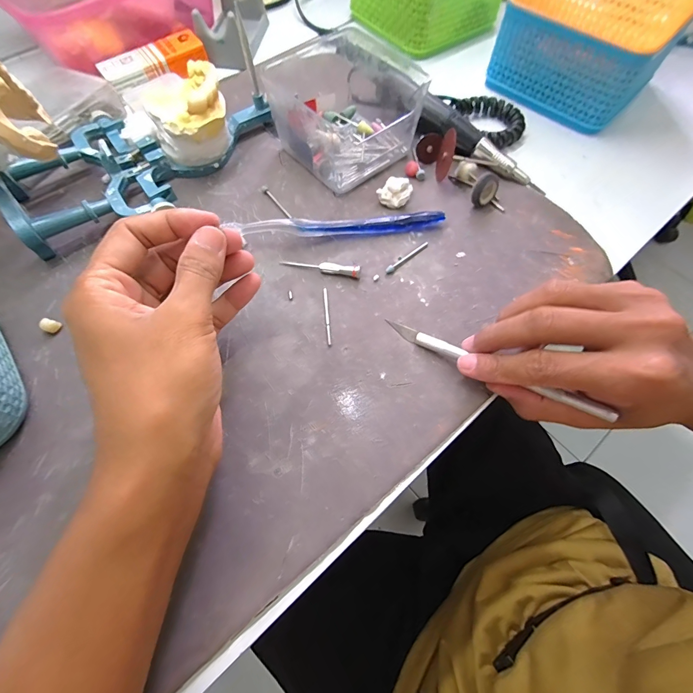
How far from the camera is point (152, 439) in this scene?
0.434 feet

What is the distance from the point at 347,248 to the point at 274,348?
0.098 meters

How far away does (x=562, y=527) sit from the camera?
1.386ft

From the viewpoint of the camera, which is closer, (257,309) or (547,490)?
(257,309)

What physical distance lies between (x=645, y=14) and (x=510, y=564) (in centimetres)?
49.2

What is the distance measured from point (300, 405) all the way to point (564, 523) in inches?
16.17

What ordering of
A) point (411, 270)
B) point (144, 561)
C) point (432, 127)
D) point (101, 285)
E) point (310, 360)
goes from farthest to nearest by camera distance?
point (432, 127) > point (411, 270) > point (310, 360) > point (101, 285) > point (144, 561)

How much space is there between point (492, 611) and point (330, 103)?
0.505 m

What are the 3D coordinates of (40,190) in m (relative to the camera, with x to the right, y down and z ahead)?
(-0.256, -0.131, 0.290)

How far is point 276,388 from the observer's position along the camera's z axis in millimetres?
218

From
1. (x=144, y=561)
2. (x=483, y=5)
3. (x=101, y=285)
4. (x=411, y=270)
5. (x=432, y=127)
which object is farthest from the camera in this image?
(x=483, y=5)

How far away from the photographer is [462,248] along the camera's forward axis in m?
0.265

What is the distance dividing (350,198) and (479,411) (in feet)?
0.638

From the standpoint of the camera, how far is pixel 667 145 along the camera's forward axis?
13.04 inches

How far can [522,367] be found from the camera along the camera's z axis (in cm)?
18.4

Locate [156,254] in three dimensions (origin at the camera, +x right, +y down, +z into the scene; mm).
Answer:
(-105, -51, 193)

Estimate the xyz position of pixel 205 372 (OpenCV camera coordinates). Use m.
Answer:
(-0.062, 0.012, 0.152)

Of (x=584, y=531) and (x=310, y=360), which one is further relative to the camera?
(x=584, y=531)

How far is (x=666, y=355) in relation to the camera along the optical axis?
16.0cm

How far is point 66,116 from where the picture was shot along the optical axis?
29.1 centimetres

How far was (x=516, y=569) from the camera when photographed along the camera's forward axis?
0.373 metres

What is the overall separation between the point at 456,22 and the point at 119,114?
355 mm

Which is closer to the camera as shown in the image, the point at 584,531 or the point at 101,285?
the point at 101,285
